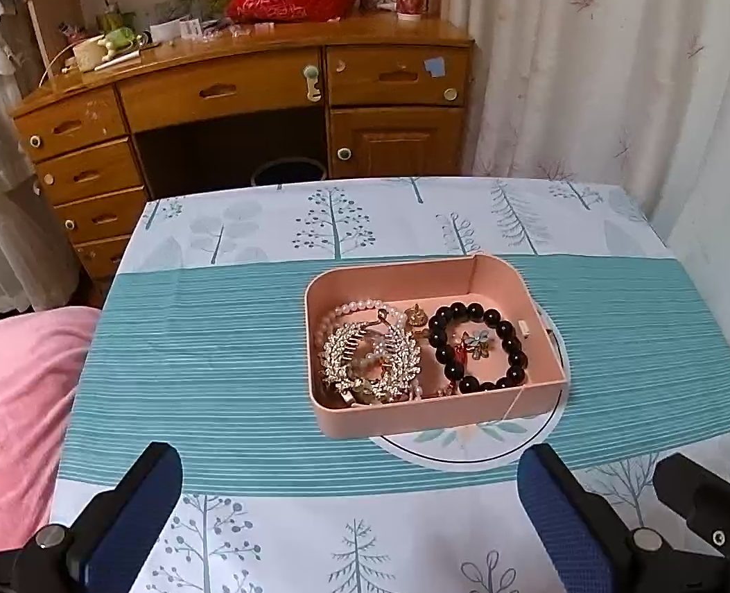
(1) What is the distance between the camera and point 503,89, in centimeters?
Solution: 79.2cm
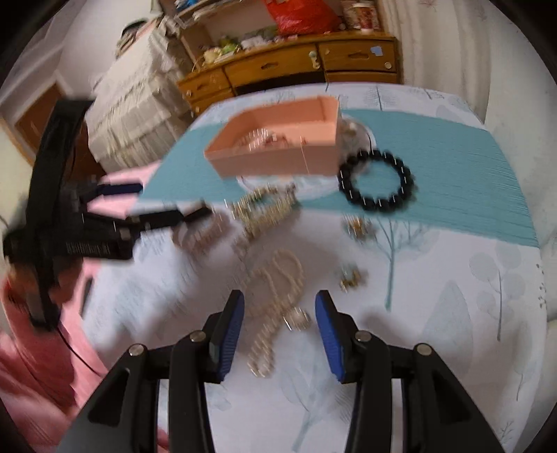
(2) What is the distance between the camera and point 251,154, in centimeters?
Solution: 23.5cm
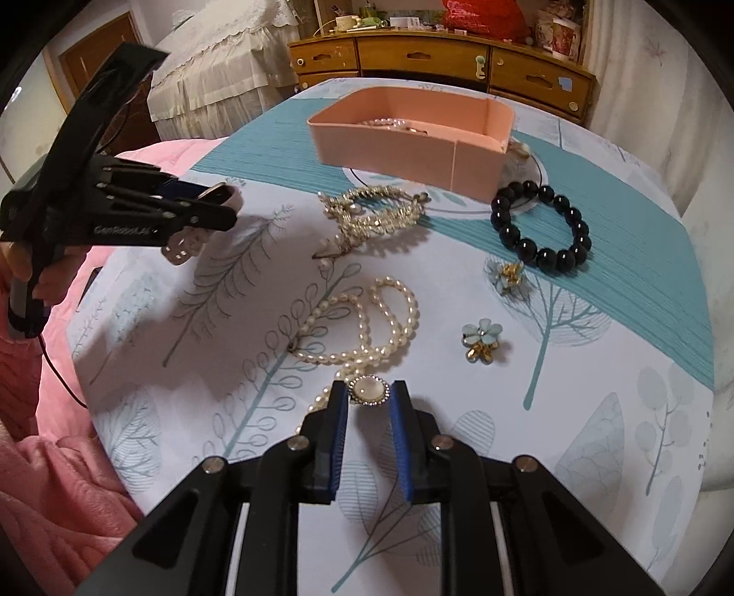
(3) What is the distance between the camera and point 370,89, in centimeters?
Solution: 24.7cm
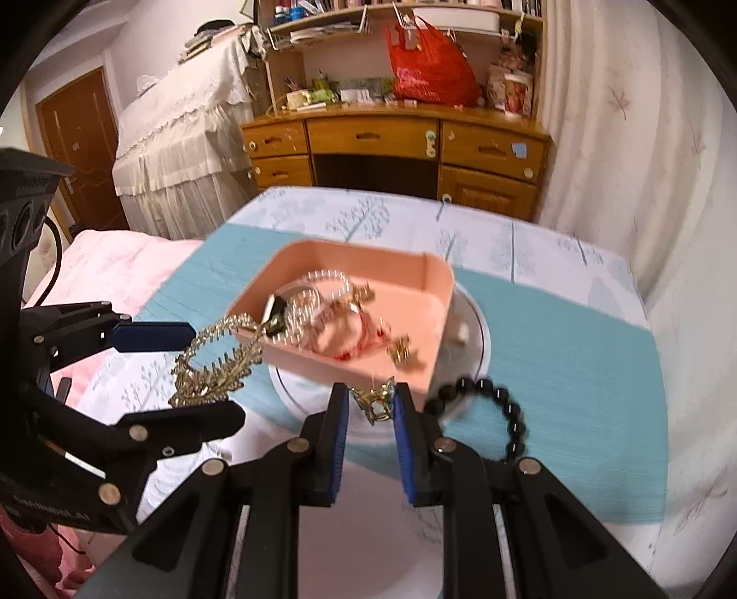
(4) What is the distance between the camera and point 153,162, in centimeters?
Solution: 107.9cm
